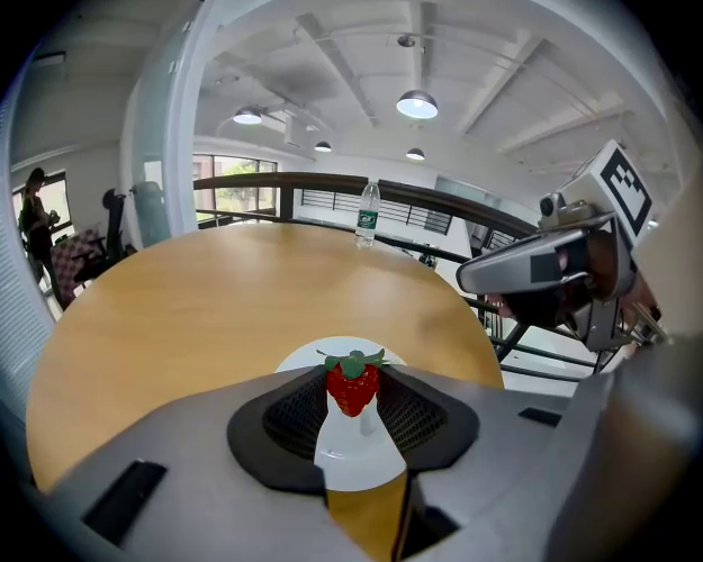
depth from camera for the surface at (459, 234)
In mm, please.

4435

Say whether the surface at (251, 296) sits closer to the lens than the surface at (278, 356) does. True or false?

false

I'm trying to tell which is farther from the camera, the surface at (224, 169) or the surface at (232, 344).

surface at (224, 169)

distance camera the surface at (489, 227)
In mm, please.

538

